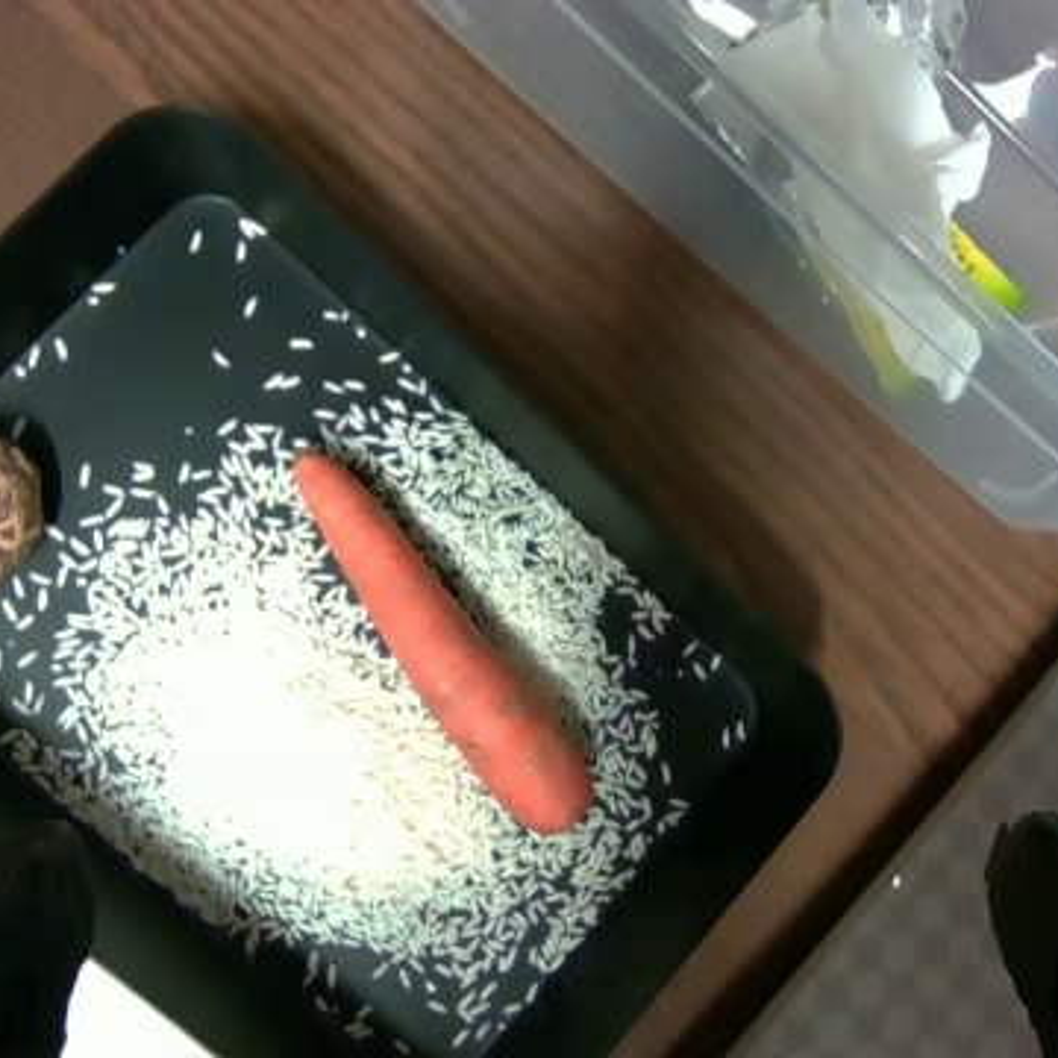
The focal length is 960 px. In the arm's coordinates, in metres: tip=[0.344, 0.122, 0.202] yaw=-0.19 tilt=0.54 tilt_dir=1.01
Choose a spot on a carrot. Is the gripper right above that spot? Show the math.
Carrot: at (495, 715)
Where the gripper would land: (400, 669)
Gap right in the image ≈ 0.027 m
Gap up in the image ≈ -0.012 m
Image right, in the arm's axes = (cos(yaw), sin(yaw)) = (cos(-0.19), sin(-0.19)) = (0.982, -0.189)
Image up, in the arm's axes = (-sin(yaw), cos(yaw)) = (0.189, 0.982)
Move = gap right × image right + gap up × image up = 0.027 × (0.982, -0.189) + (-0.012) × (0.189, 0.982) = (0.024, -0.017) m
Target = tip + move = (0.344, 0.122) + (0.024, -0.017) = (0.368, 0.105) m
Length of the move = √(0.024² + (-0.017)²) = 0.029 m
Lined up (within 0.02 m)? 0.029 ≥ 0.02, so no
